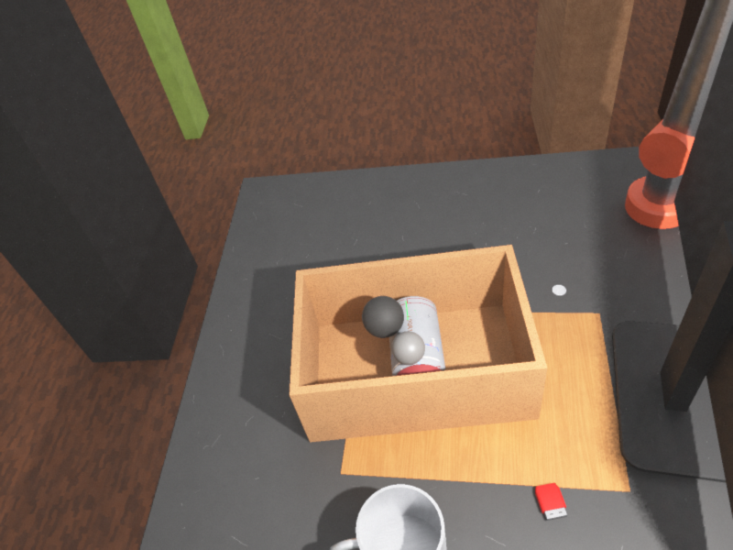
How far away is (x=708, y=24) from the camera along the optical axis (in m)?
0.74

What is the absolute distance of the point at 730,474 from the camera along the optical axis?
1.947ft

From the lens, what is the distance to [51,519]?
1583 mm

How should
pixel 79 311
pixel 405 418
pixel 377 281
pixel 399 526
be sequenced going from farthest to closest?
pixel 79 311
pixel 377 281
pixel 405 418
pixel 399 526

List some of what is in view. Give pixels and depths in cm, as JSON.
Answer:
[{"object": "plug", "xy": [551, 501], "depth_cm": 69.1}, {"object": "ball", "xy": [408, 347], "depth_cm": 73.7}]

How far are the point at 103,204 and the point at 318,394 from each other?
1.11 m

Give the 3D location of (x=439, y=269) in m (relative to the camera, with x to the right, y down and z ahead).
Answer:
(0.102, -0.007, 0.835)

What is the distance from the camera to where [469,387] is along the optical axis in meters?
0.71

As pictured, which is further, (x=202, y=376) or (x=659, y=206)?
(x=659, y=206)

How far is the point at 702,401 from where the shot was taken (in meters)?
0.75

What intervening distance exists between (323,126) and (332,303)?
1900mm

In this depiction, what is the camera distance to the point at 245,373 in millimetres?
883

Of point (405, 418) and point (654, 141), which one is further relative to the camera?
point (654, 141)

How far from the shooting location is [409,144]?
8.122ft

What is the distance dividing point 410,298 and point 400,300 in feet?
0.04

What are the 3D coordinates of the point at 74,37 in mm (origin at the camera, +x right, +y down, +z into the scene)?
(-721, -587, 1480)

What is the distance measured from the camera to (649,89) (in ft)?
8.24

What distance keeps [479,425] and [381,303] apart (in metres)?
0.20
